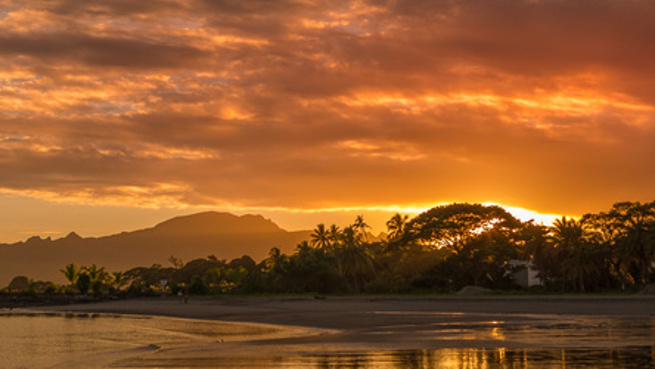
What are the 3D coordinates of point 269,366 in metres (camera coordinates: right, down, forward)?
(-2.01, 6.18, 30.17)

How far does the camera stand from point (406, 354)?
110ft

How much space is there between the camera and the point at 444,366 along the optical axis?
2891 cm

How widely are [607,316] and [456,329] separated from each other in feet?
54.9

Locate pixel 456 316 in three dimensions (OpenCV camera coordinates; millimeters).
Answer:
(9542, 9859, 67705)

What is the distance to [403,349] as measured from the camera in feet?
120

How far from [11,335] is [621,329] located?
124ft

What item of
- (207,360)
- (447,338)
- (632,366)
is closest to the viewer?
(632,366)

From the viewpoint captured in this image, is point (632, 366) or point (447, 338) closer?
point (632, 366)

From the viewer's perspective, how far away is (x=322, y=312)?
78.9 meters

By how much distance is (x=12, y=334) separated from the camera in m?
59.7

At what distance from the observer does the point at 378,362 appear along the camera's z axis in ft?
101

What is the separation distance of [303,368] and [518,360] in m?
7.17

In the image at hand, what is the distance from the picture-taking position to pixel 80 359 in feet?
120

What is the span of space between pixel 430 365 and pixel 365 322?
3097cm

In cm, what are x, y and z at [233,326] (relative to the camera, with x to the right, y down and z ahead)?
(-670, 1011, 6275)

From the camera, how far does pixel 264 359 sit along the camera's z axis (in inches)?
1311

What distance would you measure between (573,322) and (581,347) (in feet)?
66.5

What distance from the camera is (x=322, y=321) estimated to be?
6394 centimetres

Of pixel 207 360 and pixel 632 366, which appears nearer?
pixel 632 366

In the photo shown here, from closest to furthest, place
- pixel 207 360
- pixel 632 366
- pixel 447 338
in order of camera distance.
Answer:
pixel 632 366, pixel 207 360, pixel 447 338

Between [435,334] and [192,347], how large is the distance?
42.4ft
